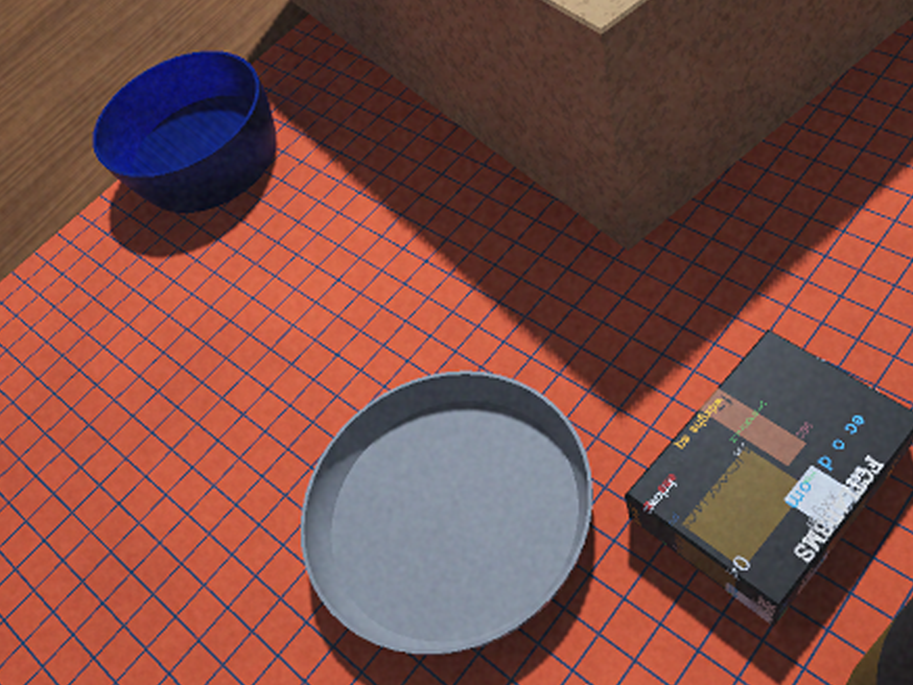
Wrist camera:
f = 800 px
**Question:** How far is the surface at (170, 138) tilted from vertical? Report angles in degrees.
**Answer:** ~90 degrees.

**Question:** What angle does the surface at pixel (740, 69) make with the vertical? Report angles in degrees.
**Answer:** ~0 degrees.

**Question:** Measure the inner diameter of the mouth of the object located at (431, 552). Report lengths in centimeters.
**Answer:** ~8.0 cm.

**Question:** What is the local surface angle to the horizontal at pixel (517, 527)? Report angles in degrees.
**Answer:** ~0 degrees.

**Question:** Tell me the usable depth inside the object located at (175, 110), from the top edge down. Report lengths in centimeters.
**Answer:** ~1.8 cm.

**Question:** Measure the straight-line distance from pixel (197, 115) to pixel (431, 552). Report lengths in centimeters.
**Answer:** ~22.4 cm.

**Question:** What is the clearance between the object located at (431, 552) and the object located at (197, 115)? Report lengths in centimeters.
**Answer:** ~12.3 cm.

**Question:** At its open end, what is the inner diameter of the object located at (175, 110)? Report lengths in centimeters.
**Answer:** ~6.5 cm.

